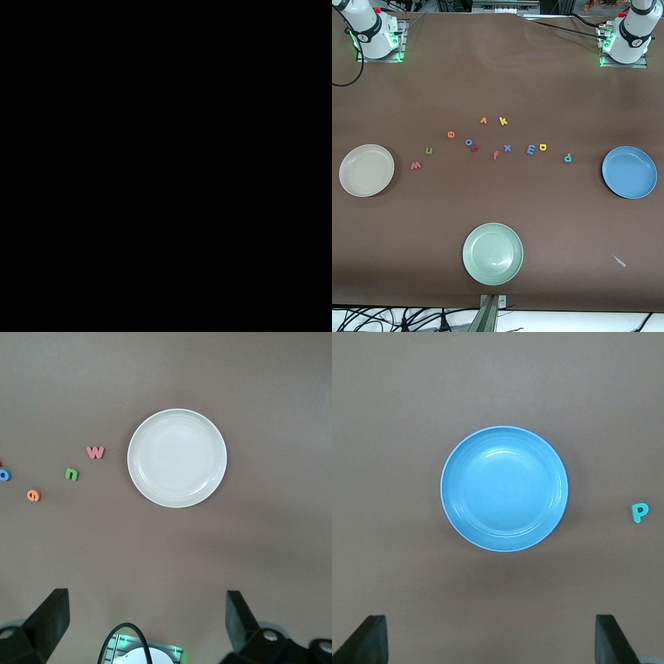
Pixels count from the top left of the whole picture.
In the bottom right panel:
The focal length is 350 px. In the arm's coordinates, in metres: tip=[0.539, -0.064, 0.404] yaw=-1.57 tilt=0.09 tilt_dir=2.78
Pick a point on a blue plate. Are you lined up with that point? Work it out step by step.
Blue plate: at (505, 487)
Going straight down, the gripper lands at: (516, 484)
Offset right in the picture ~ -0.017 m
Offset up in the picture ~ -0.005 m
Picture right, in the arm's axes = (cos(yaw), sin(yaw)) = (cos(-1.57), sin(-1.57)) = (0.001, -1.000)
Picture up, in the arm's axes = (-sin(yaw), cos(yaw)) = (1.000, 0.001)
Move = offset right * picture right + offset up * picture up = -0.017 * (0.001, -1.000) + (-0.005) * (1.000, 0.001) = (-0.005, 0.017) m
Target = tip + move = (0.539, -0.064) + (-0.005, 0.017) = (0.534, -0.047) m
Length of the move = sqrt((-0.005)**2 + 0.017**2) = 0.018 m
Lined up (within 0.02 m)? 0.018 < 0.02, so yes
